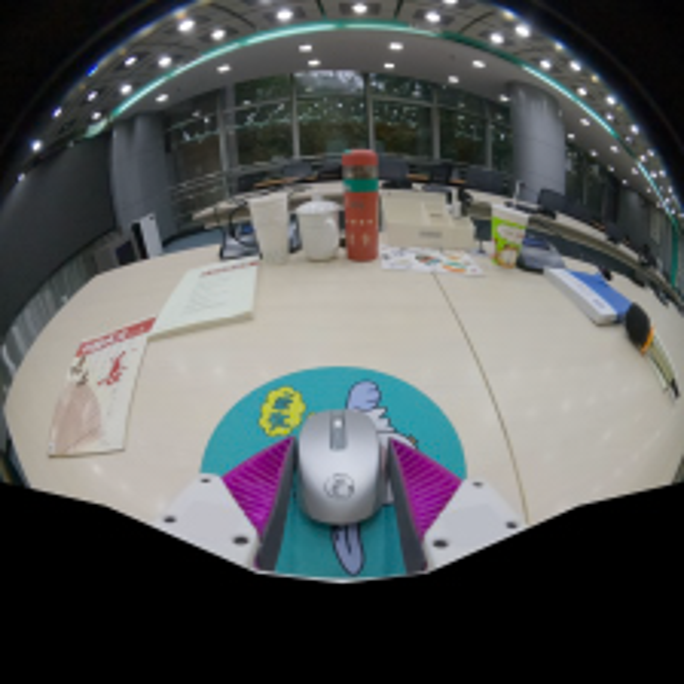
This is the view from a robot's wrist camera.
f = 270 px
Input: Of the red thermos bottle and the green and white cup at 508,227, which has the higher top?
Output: red thermos bottle
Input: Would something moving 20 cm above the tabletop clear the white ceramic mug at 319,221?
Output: Yes
